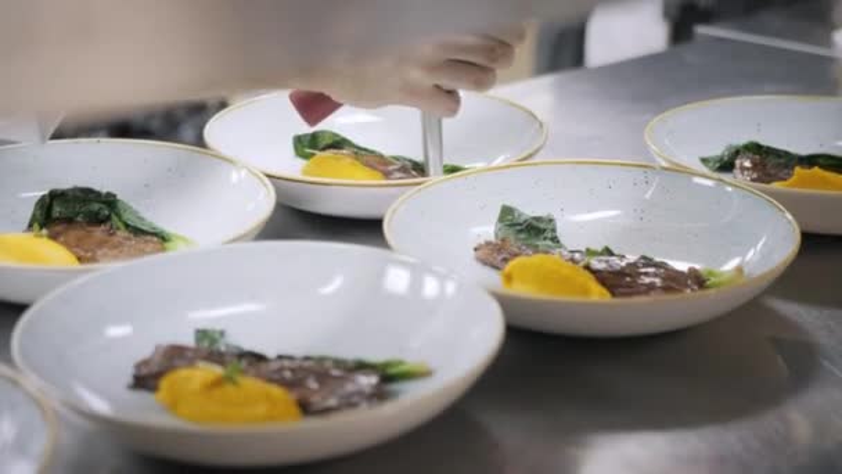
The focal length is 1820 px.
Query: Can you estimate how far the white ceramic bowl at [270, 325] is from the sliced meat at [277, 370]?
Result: 7.3 centimetres.
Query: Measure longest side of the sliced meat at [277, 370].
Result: 12.1 centimetres.
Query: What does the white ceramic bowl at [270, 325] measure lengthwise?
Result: 25.4 centimetres.
